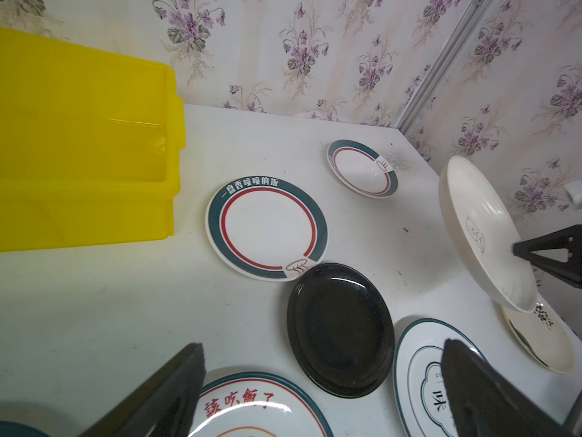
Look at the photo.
- Of the right or left border of the picture, which does the blue-lined plate at <420, 390> sit nearer to?
- right
- Sliding the blue-lined plate at <420, 390> straight sideways out of the frame, which way is the longer trip, left or right?
- left
